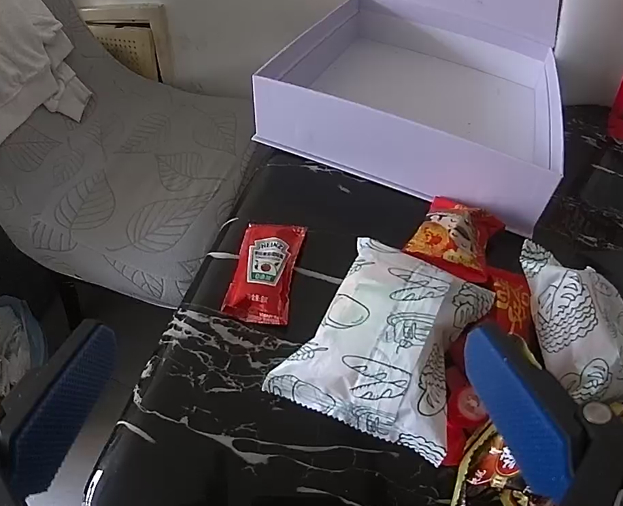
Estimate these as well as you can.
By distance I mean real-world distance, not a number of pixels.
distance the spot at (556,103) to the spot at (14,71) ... 79.1 centimetres
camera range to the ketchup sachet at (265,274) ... 23.6 centimetres
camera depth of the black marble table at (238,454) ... 18.5 centimetres
